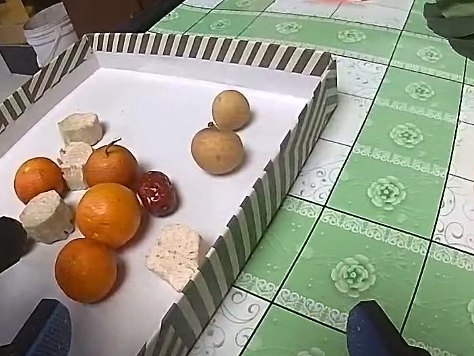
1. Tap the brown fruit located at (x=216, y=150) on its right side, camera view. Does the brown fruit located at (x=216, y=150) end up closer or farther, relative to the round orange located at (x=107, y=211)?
closer
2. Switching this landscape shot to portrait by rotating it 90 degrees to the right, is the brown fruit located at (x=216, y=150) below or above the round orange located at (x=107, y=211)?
below
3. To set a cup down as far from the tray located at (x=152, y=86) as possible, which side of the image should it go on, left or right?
right
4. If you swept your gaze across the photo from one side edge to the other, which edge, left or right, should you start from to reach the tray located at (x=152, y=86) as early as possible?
left
